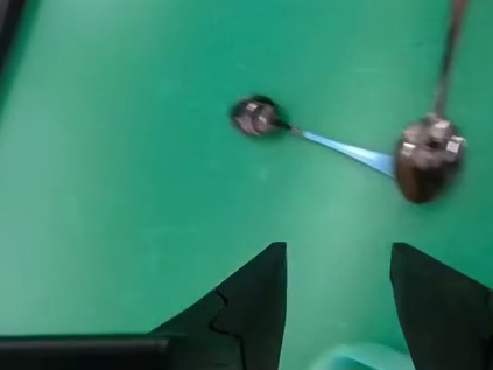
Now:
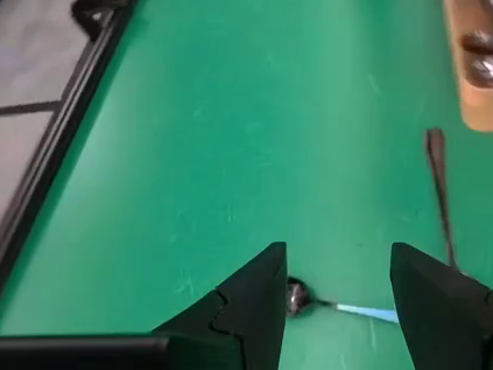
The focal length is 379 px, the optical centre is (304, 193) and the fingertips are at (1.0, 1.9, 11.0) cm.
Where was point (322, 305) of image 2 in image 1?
[288, 128]
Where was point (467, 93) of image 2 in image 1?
out of view
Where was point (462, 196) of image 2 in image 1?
[477, 33]
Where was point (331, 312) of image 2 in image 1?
[299, 138]
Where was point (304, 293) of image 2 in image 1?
[277, 116]
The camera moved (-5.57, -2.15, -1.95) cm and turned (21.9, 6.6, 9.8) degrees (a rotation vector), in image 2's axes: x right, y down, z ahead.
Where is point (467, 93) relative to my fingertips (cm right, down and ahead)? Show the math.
In image 1: out of view, so can't triangulate
Depth ≈ 30.5 cm
Right of the camera ≈ 13.3 cm
Down from the camera ≈ -8.1 cm
Offset = (right, down, depth) − fingertips = (13.3, -8.1, 30.5) − (1.0, 1.9, 11.0) = (12.3, -10.0, 19.5) cm
Between the fingers? no
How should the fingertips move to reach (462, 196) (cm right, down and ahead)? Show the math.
In image 1: (477, 33)
Lens distortion: small
Corrected for the turn = (477, 33) rotated by (-21.9, -6.6, -9.8) degrees = (400, 169)
Shift in x = 400 − 462 = -62 px
Pixels from centre = 400 − 304 = 96 px
Depth = (focal length × move right − pixels from centre × move ahead) ÷ shift = (379 × (-5.57) − 96 × (-1.95)) ÷ (-62) = (-2111.03 − (-187.2)) ÷ (-62) = -1923.83 ÷ (-62) = 31.0 cm
Right of the camera = (x − centre x) × depth ÷ focal length = (462 − 304) × 31.0 ÷ 379 = 12.9 cm
Down from the camera = (y − centre y) × depth ÷ focal length = (196 − 193) × 31.0 ÷ 379 = 0.2 cm
Offset = (right, down, depth) − fingertips = (12.9, 0.2, 31.0) − (1.0, 1.9, 11.0) = (11.9, -1.7, 20.0) cm
Between the fingers? no
